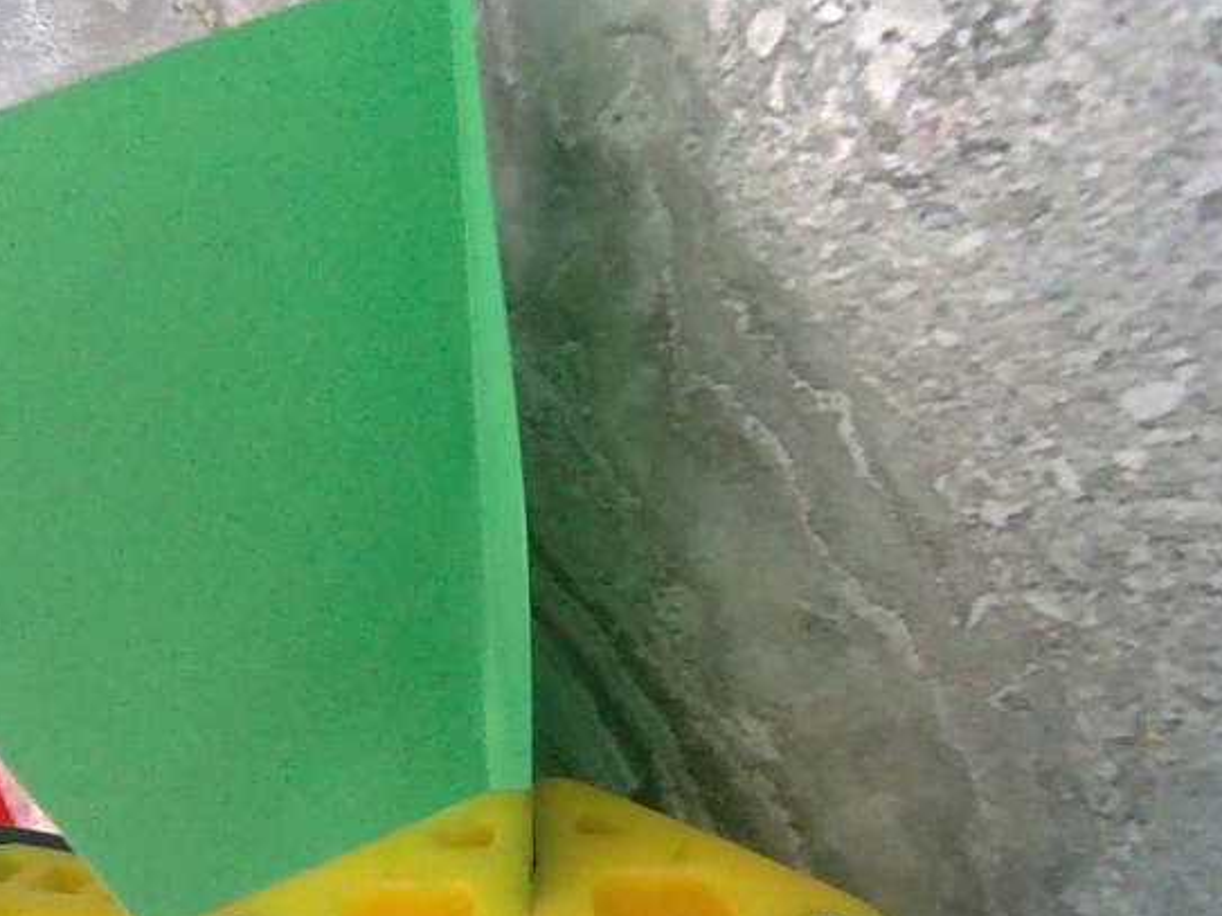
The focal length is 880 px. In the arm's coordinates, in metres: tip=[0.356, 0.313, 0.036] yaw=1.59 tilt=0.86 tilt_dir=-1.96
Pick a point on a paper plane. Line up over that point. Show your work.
Paper plane: pixel (210, 453)
Spot straight below the gripper: (639, 777)
Gap right in the picture ≈ -0.027 m
Gap up in the picture ≈ 0.041 m
Picture right, in the arm's axes = (cos(yaw), sin(yaw)) = (cos(1.59), sin(1.59)) = (-0.019, 1.000)
Picture up, in the arm's axes = (-sin(yaw), cos(yaw)) = (-1.000, -0.019)
Move = gap right × picture right + gap up × picture up = -0.027 × (-0.019, 1.000) + 0.041 × (-1.000, -0.019) = (-0.040, -0.028) m
Goal = tip + move = (0.356, 0.313) + (-0.040, -0.028) = (0.316, 0.285) m
Length of the move = √((-0.040)² + (-0.028)²) = 0.049 m
Lined up to begin with (within 0.02 m)? 0.049 ≥ 0.02, so no
